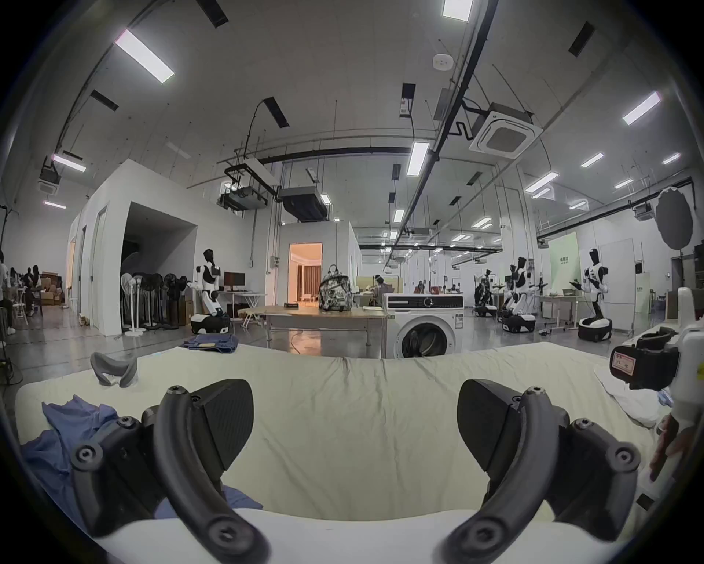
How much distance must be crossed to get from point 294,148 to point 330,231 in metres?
2.86

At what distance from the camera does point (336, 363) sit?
849 millimetres

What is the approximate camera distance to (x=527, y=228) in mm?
5083

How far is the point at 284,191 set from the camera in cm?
510.7

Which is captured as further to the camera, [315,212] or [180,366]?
[315,212]

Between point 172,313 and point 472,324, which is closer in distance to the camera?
point 172,313

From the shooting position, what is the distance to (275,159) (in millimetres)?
3949

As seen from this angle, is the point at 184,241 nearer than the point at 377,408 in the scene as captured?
No

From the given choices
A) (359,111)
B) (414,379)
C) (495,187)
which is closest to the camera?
(414,379)

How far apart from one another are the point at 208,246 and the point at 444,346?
5420mm

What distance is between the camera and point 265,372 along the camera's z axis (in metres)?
0.68

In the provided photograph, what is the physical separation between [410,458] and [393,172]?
810.7 centimetres

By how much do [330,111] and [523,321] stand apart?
6343 millimetres

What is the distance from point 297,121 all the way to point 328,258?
4.15 metres

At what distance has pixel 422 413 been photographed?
0.44m

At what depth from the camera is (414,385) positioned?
1.993 feet

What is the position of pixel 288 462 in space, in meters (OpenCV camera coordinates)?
(-0.114, 0.320, 0.269)

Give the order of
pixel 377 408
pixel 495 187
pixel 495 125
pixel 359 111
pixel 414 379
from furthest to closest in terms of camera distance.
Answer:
pixel 495 187 > pixel 359 111 > pixel 495 125 > pixel 414 379 > pixel 377 408

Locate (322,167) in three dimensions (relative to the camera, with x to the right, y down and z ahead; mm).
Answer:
(-1023, -4008, 6517)

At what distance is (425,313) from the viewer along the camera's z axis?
1.41 m

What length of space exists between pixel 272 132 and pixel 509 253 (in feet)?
26.31

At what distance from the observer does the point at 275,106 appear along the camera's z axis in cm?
362.1

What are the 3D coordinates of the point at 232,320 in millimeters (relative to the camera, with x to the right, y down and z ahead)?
(-3020, 941, 4655)
